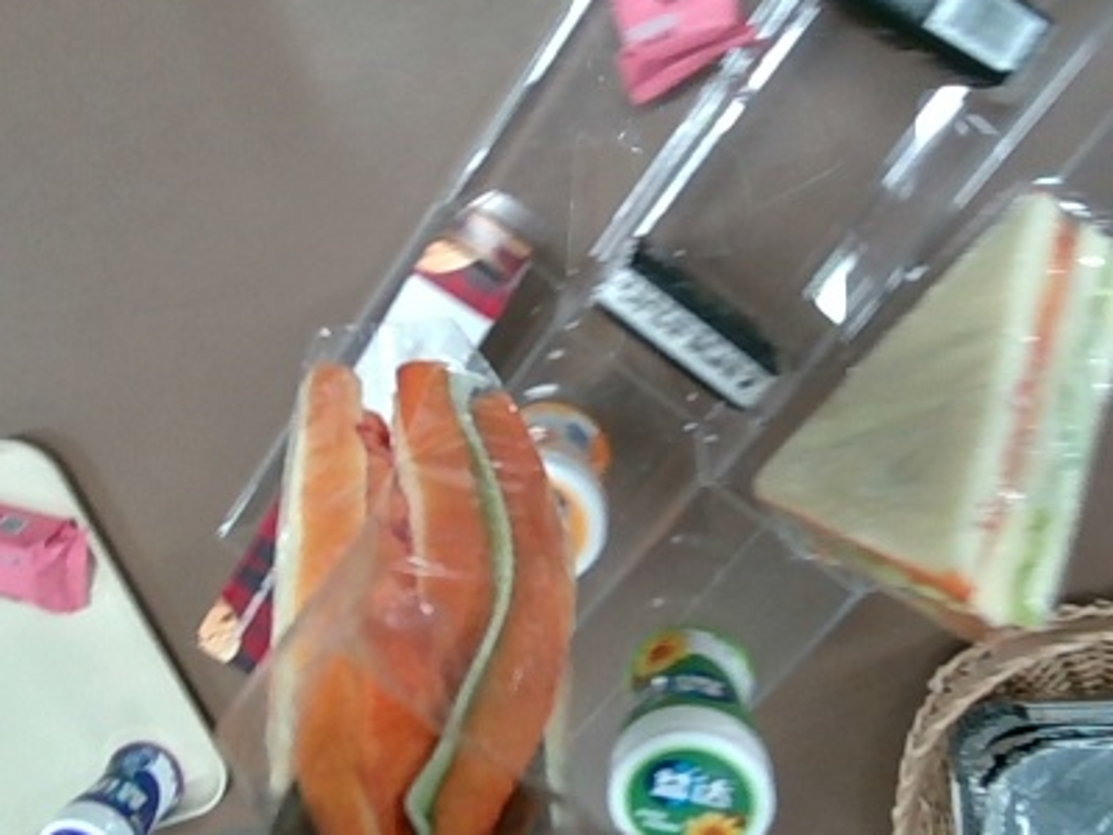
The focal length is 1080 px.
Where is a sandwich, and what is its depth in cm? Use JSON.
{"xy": [939, 474], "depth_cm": 31.4}
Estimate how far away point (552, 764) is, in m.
0.14
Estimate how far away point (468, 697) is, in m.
0.13
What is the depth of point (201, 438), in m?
0.61
